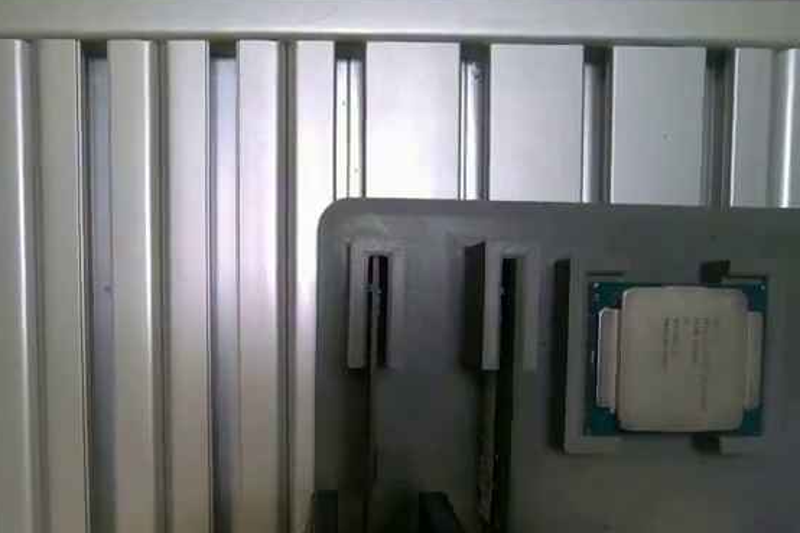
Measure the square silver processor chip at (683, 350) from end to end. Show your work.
Real span ≈ 4.2 cm
Opposite edges: (683, 286), (683, 431)
Span in pixels = 431 - 286 = 145 px
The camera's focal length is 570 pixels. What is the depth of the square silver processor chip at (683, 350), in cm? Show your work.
Depth = focal length * real span / span in pixels = 570 * 4.2 / 145 = 16.5 cm
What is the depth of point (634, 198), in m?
0.183
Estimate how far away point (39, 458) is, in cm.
18.5
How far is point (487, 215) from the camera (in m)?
0.174
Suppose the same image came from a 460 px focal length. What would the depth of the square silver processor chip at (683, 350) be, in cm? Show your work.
Depth = focal length * real span / span in pixels = 460 * 4.2 / 145 = 13.3 cm
